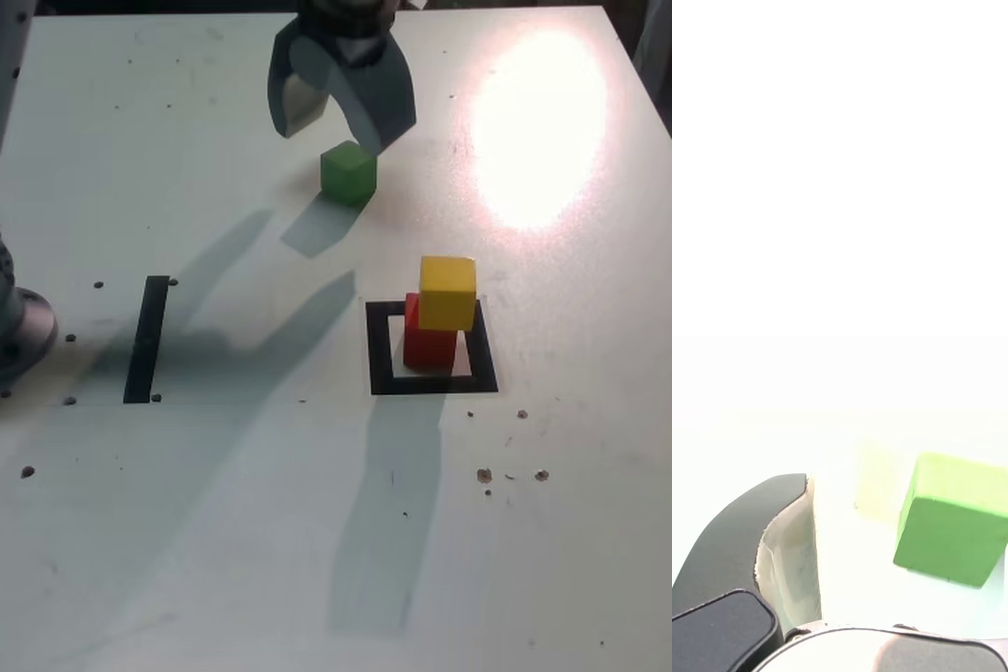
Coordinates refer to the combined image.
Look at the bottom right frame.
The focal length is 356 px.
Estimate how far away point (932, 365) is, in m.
0.150
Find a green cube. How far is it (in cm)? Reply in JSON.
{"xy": [956, 517], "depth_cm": 14.2}
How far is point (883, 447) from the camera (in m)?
0.176
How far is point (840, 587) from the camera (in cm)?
24.2
